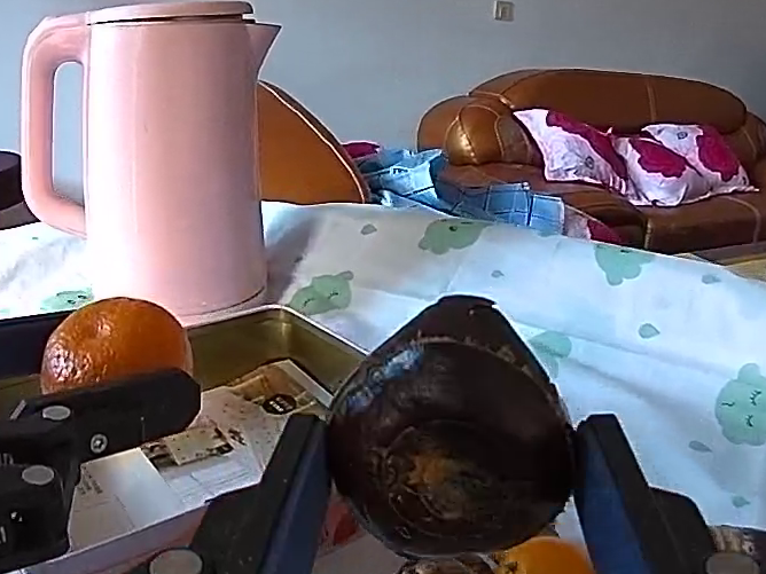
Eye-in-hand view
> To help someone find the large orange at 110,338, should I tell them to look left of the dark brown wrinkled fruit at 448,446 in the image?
yes
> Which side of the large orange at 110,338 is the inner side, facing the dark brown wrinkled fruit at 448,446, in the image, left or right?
right
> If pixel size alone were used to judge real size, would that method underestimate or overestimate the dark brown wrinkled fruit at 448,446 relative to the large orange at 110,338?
overestimate
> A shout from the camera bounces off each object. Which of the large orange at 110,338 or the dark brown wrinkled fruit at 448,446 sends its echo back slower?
the large orange
